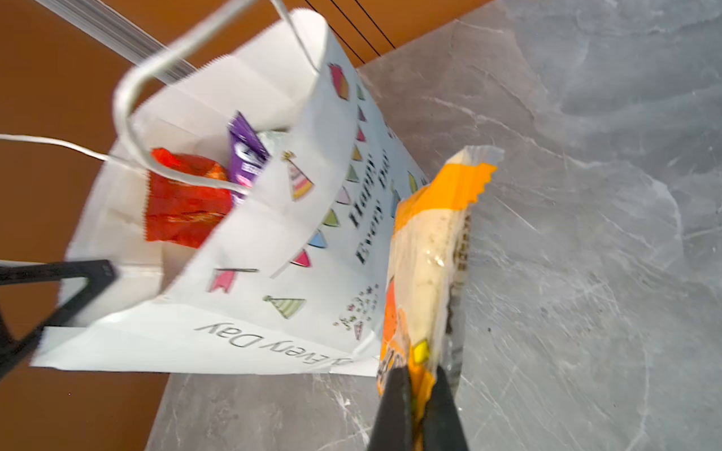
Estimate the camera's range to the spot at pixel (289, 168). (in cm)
21.5 centimeters
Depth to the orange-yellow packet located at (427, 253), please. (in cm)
9.8 centimeters
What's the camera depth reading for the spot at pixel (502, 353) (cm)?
34.4 centimeters
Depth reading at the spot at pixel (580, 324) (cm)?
30.6 centimeters
